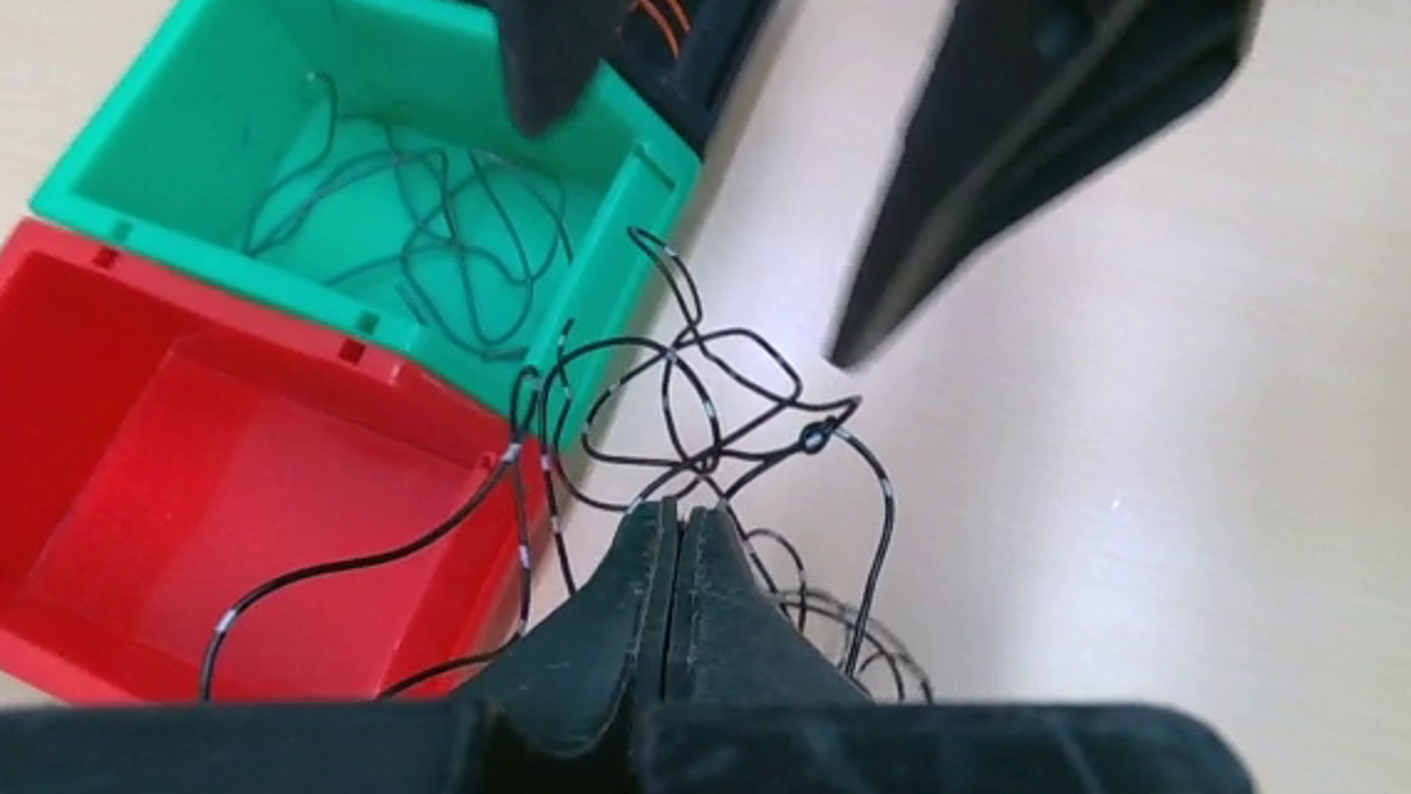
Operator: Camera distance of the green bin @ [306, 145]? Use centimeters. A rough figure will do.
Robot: 39
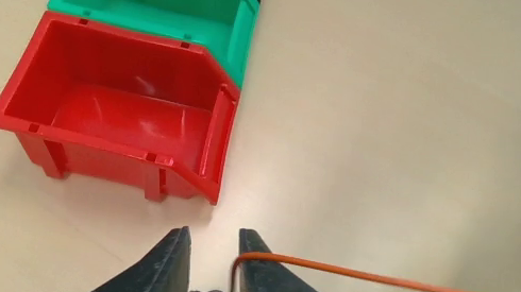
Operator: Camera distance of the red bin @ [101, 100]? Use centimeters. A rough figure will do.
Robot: 41
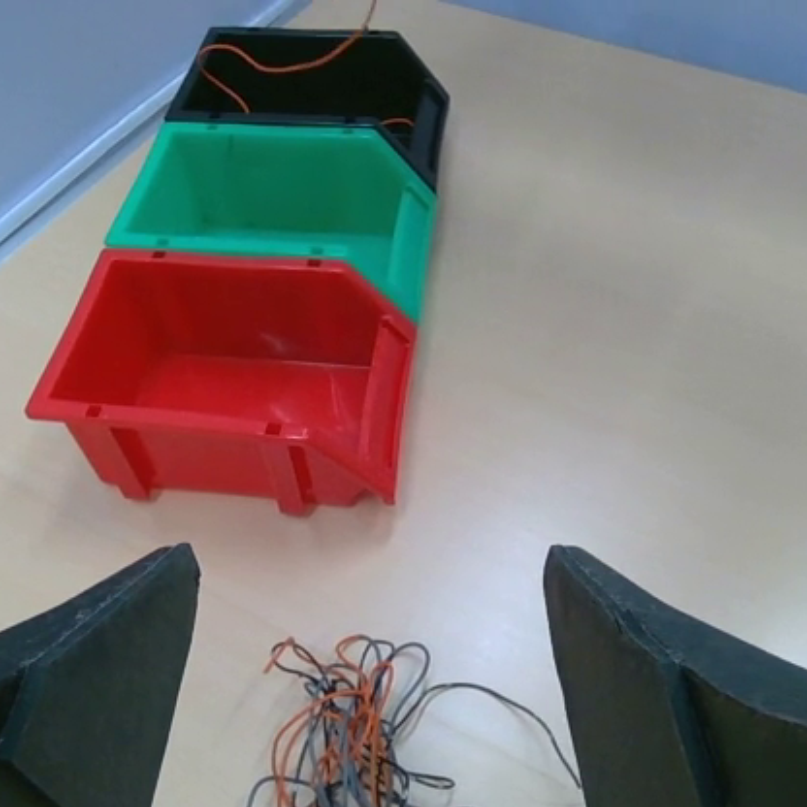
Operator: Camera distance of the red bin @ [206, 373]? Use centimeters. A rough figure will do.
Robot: 47
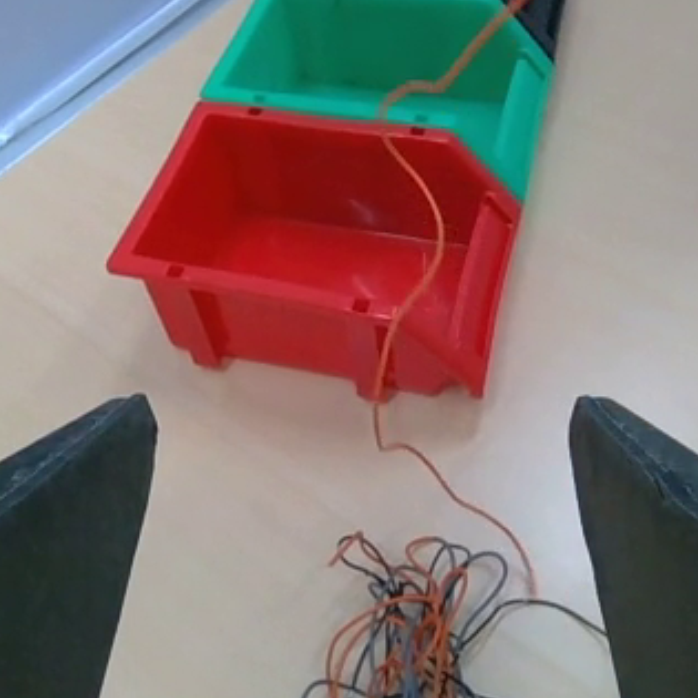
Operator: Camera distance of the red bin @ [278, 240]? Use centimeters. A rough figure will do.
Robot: 50
